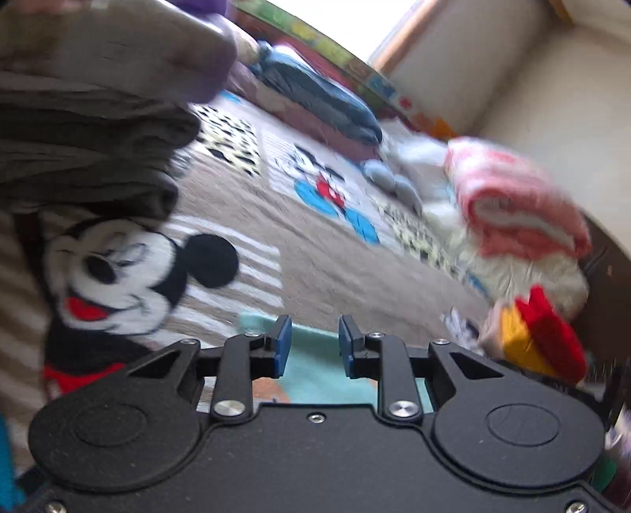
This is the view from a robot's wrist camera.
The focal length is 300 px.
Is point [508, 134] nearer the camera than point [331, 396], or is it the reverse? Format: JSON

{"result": "point [331, 396]"}

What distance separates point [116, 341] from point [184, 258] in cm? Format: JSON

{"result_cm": 9.5}

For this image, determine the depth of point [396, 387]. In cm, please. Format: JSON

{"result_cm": 7.1}

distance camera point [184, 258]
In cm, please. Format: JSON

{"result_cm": 21.8}

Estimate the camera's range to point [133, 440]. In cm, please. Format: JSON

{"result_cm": 4.2}

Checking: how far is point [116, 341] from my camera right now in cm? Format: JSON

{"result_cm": 13.6}

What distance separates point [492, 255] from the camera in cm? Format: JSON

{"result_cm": 79.5}

